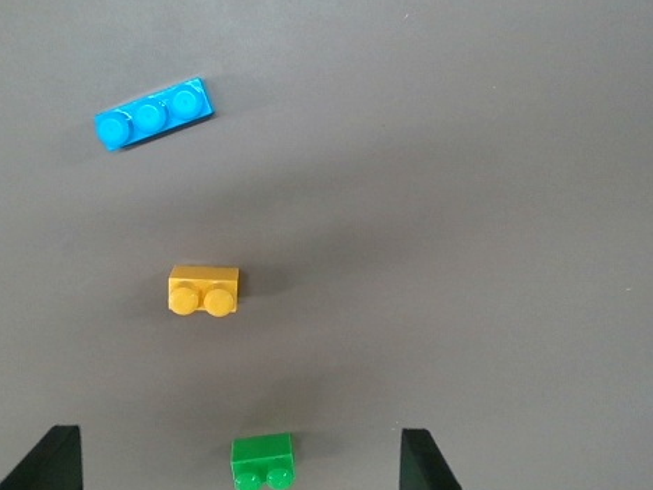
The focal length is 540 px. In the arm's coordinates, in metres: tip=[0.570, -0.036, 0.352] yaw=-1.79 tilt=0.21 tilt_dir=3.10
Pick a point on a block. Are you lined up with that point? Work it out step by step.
Block: at (159, 113)
Spot straight below the gripper: (251, 190)
Gap right in the image ~ -0.071 m
Gap up in the image ~ 0.076 m
Image right, in the arm's axes = (cos(yaw), sin(yaw)) = (cos(-1.79), sin(-1.79)) = (-0.217, -0.976)
Image up, in the arm's axes = (-sin(yaw), cos(yaw)) = (0.976, -0.217)
Move = gap right * image right + gap up * image up = -0.071 * (-0.217, -0.976) + 0.076 * (0.976, -0.217) = (0.090, 0.053) m
Target = tip + move = (0.570, -0.036) + (0.090, 0.053) = (0.660, 0.017) m
Distance to move = sqrt(0.090**2 + 0.053**2) = 0.104 m
Lined up (within 0.02 m)? 0.104 >= 0.02, so no
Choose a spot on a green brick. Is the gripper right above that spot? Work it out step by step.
Green brick: at (263, 459)
Spot straight below the gripper: (251, 190)
Gap right in the image ~ 0.003 m
Gap up in the image ~ -0.265 m
Image right, in the arm's axes = (cos(yaw), sin(yaw)) = (cos(-1.79), sin(-1.79)) = (-0.217, -0.976)
Image up, in the arm's axes = (-sin(yaw), cos(yaw)) = (0.976, -0.217)
Move = gap right * image right + gap up * image up = 0.003 * (-0.217, -0.976) + (-0.265) * (0.976, -0.217) = (-0.259, 0.055) m
Target = tip + move = (0.570, -0.036) + (-0.259, 0.055) = (0.311, 0.019) m
Distance to move = sqrt((-0.259)**2 + 0.055**2) = 0.265 m
Lined up (within 0.02 m)? 0.265 >= 0.02, so no
